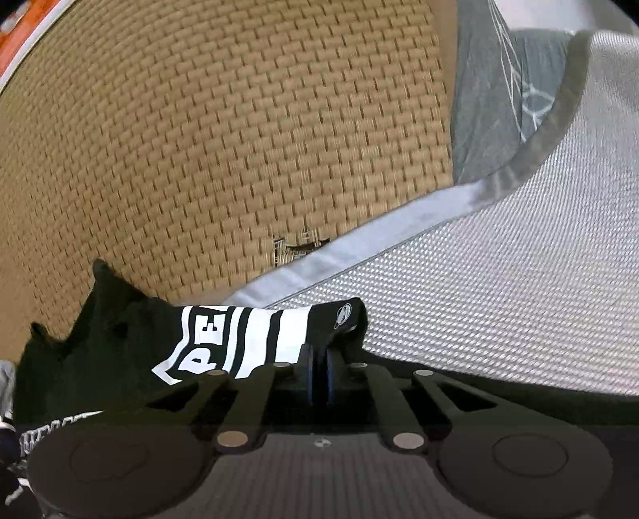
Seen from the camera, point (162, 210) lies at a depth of 21.6 cm.
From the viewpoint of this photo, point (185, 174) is 20.4 cm away.
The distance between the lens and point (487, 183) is 17.8 cm.
